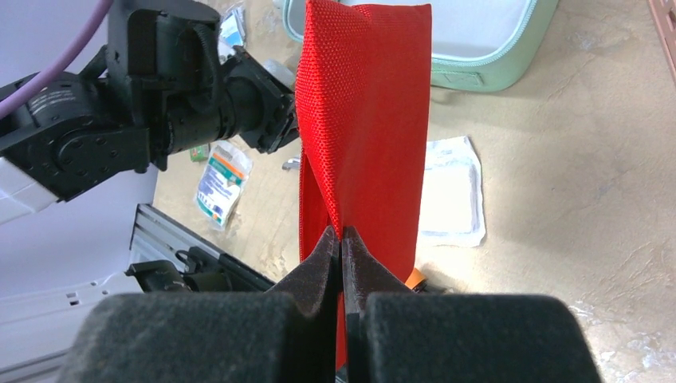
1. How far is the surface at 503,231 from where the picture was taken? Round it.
Somewhere near 33cm.
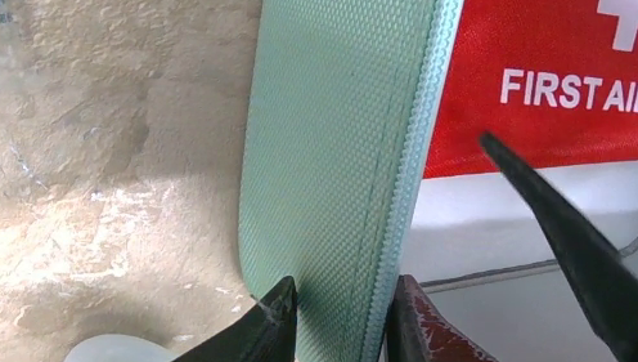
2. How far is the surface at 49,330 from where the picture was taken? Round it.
Somewhere near 18cm.
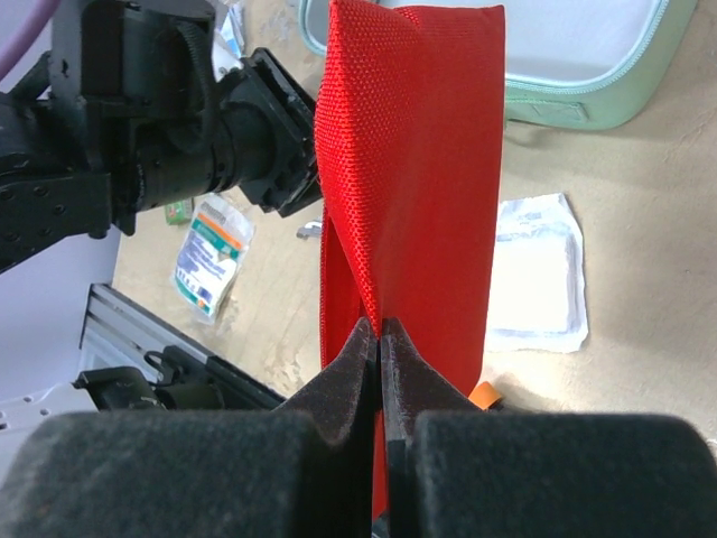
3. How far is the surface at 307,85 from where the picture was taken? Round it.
Somewhere near 48cm.
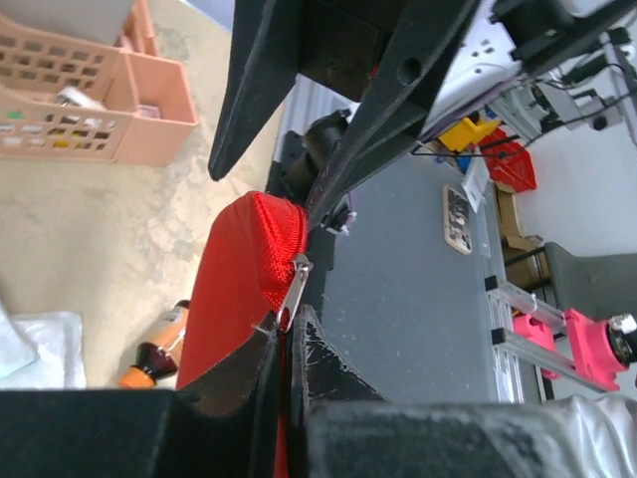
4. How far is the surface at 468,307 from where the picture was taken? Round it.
Somewhere near 80cm.
